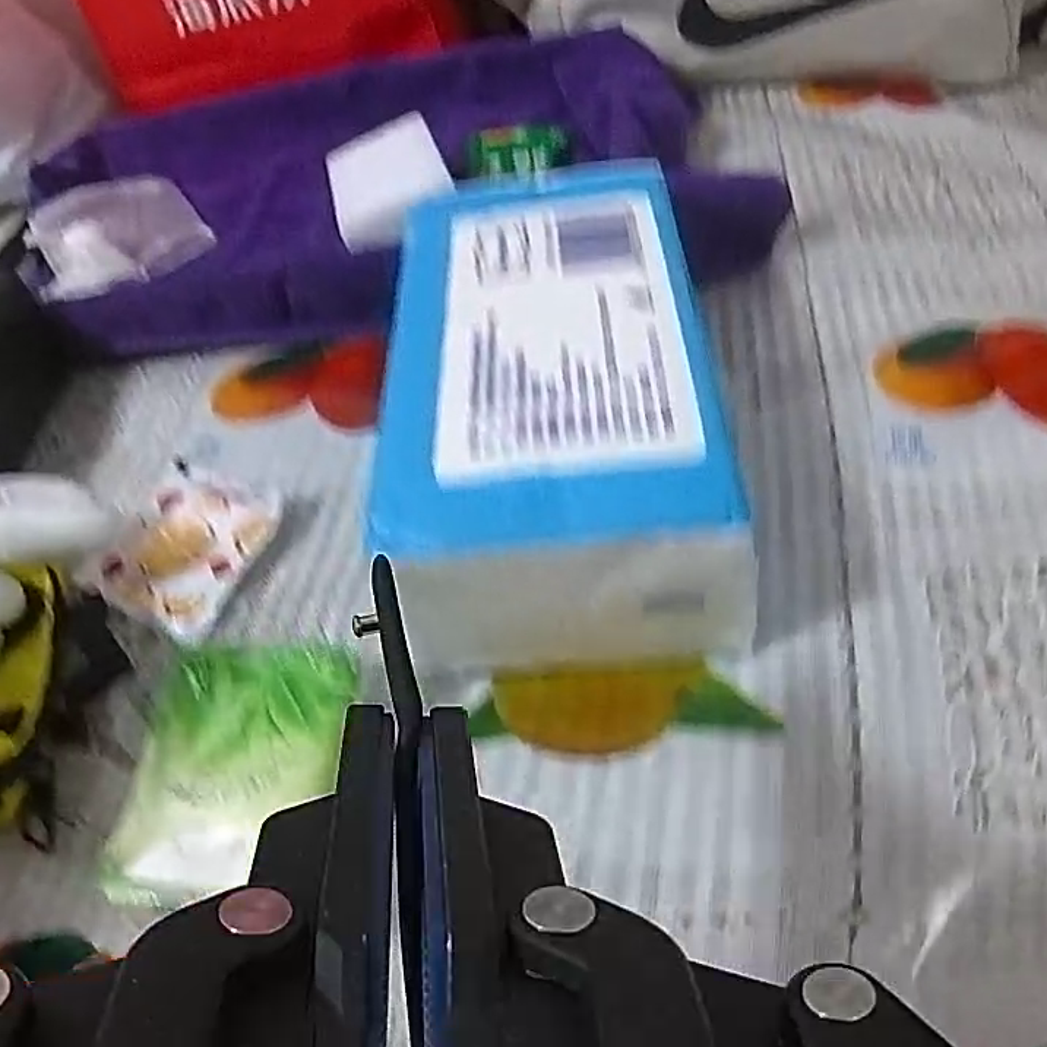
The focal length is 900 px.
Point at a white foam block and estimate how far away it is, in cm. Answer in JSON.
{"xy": [389, 170], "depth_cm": 36.4}
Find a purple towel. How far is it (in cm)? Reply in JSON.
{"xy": [243, 157], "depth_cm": 49.1}
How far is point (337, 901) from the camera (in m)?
0.081
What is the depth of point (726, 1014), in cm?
6.8
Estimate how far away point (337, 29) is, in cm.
47.4
